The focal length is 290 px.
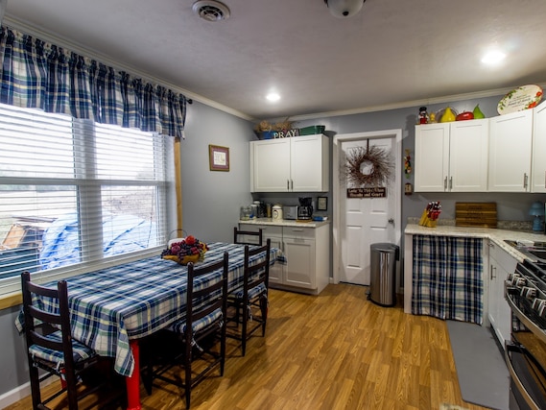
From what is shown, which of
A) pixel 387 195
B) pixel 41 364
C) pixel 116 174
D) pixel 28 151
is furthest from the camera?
pixel 387 195

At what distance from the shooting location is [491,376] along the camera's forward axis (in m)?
2.15

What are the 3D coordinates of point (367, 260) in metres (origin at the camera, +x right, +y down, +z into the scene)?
(1.32, 0.78, 4.11)

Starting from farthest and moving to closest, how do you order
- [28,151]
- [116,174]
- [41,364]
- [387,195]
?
[387,195]
[116,174]
[28,151]
[41,364]

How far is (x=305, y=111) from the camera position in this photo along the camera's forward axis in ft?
13.5

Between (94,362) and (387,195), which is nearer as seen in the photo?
(94,362)

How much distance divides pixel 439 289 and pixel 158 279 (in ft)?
9.17

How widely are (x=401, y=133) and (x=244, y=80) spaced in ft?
6.93

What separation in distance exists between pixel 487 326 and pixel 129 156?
150 inches

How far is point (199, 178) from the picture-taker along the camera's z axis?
11.3ft

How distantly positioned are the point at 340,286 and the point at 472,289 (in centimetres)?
162

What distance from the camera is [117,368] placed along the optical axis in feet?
4.97

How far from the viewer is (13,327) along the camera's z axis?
1.93 m

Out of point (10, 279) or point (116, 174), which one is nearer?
point (10, 279)

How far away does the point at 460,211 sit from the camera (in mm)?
3472

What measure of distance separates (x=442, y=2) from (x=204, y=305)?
2426 mm

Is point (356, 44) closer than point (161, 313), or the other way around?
point (161, 313)

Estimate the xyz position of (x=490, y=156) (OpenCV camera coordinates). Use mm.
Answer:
(2324, -523, 3124)

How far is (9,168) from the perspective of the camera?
1.94 m

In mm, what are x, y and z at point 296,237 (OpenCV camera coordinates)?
(310, 423, 3807)

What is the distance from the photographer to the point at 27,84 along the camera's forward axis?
1.91 m

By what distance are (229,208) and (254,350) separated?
1.93m

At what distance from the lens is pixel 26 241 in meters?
2.04
